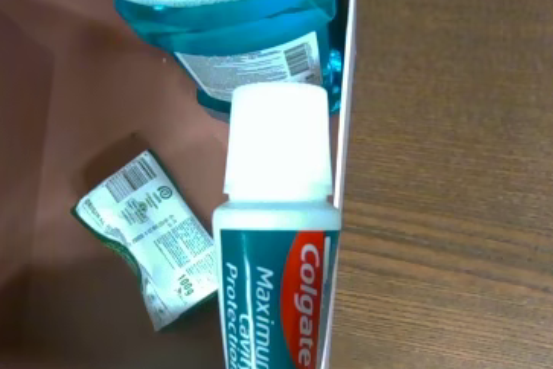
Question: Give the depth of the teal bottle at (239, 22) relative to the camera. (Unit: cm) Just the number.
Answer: 16.9

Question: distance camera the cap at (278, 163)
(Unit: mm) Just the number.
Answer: 73

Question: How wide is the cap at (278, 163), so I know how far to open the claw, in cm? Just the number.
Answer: 1.5

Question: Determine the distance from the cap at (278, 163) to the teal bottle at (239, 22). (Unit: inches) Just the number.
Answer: 4.5

